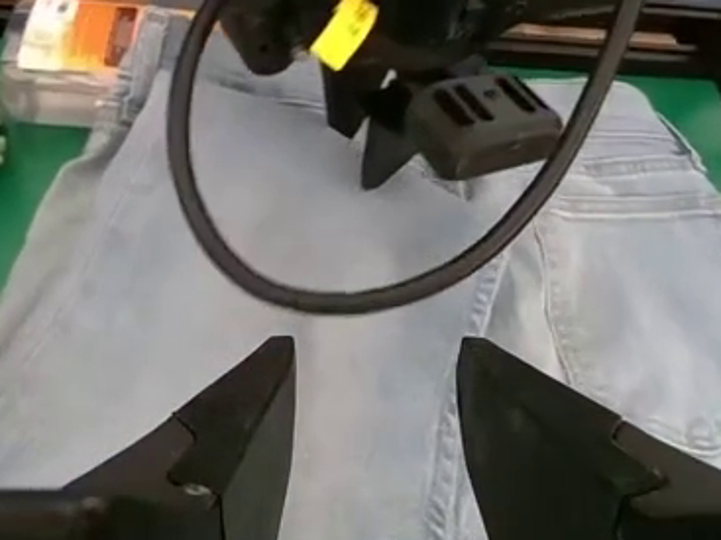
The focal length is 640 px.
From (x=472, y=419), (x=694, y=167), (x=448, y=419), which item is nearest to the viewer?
(x=472, y=419)

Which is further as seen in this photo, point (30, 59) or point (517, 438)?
point (30, 59)

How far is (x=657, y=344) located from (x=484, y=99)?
217 millimetres

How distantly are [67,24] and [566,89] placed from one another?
0.342 m

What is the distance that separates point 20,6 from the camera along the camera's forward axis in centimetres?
37.9

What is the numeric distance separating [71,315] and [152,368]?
53mm

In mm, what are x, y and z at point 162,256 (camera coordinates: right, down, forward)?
(-111, -8, 348)

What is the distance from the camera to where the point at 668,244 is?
430 millimetres

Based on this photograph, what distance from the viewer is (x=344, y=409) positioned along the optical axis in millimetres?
330

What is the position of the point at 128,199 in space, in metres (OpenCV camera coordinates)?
(-0.126, -0.038, 0.338)

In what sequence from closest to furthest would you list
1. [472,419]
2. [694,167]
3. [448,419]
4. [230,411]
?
1. [230,411]
2. [472,419]
3. [448,419]
4. [694,167]

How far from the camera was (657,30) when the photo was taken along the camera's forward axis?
1.693 feet

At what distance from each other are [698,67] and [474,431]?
0.507 metres

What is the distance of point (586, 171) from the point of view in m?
0.446

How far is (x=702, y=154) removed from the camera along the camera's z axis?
18.75 inches

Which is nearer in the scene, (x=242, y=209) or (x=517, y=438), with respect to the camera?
(x=517, y=438)

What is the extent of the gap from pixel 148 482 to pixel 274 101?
0.341m

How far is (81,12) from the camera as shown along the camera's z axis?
38.3 cm

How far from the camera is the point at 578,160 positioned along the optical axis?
0.448m

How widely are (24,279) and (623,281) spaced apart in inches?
13.89

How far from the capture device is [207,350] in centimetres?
33.4

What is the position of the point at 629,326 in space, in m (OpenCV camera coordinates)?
(0.161, 0.034, 0.393)

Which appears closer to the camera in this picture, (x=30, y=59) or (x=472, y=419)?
(x=472, y=419)
